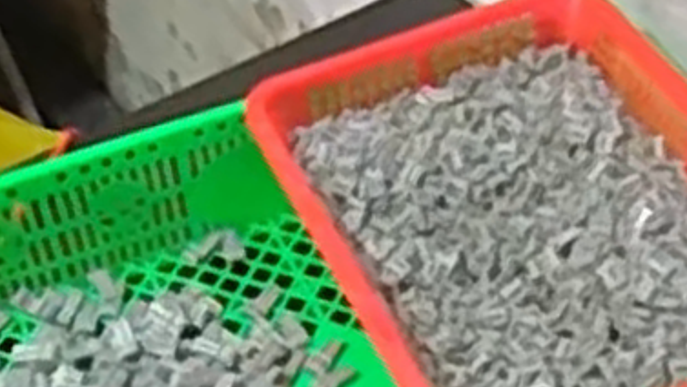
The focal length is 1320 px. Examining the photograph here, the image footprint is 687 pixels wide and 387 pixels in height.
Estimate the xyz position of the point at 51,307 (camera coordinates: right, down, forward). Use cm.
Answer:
(-16.9, 6.6, 76.0)

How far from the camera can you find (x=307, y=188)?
70.9 centimetres

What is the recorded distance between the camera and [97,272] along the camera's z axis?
2.554 feet

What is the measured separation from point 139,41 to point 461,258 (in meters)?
1.03

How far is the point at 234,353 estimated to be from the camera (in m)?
0.72

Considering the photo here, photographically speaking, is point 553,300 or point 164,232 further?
point 164,232

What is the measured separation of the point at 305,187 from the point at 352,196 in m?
0.03

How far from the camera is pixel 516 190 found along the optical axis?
735 millimetres

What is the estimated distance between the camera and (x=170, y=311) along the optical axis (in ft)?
2.47

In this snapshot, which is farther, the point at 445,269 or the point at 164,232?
the point at 164,232

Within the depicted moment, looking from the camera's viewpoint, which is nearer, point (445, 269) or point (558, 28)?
point (445, 269)

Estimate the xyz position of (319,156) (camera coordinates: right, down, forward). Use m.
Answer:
(-0.013, -0.021, 0.749)

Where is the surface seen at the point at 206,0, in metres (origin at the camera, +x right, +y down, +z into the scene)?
(-0.151, -0.213, 1.461)

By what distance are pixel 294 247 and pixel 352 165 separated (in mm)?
79

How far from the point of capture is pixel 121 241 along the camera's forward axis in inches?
30.65

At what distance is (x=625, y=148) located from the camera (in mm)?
739

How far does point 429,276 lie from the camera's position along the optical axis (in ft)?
2.32

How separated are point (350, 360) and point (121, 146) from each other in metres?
0.18

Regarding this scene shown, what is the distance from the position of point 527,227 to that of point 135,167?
0.23 m

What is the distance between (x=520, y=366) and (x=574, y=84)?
187mm

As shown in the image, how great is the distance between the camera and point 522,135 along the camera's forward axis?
0.75 m
